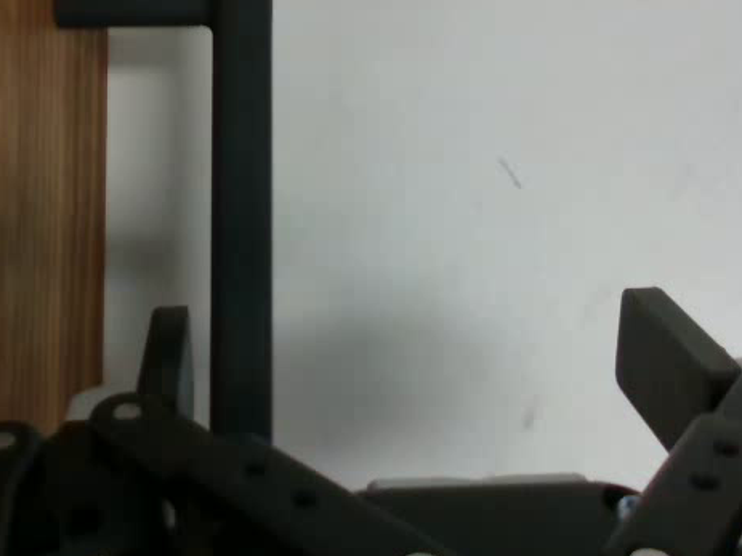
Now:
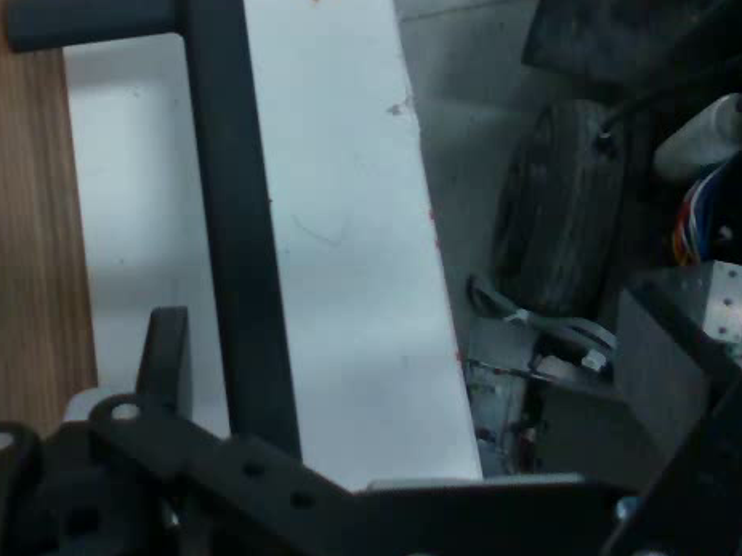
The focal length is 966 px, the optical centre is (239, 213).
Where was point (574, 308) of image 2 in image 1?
out of view
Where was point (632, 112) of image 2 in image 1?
out of view
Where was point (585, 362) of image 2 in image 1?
out of view
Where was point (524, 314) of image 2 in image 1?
out of view
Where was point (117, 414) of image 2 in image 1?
on the gripper
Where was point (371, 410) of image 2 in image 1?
out of view
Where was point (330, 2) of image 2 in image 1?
out of view
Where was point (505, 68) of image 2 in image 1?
out of view
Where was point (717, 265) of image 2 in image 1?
out of view
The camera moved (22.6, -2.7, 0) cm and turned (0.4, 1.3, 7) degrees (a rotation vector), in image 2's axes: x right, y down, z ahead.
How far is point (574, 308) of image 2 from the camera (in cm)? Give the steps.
Same point in image 1: out of view, so can't triangulate
Depth by eye ≈ 64.2 cm
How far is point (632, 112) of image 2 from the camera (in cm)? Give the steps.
Same point in image 1: out of view, so can't triangulate
Depth by eye ≈ 59.5 cm
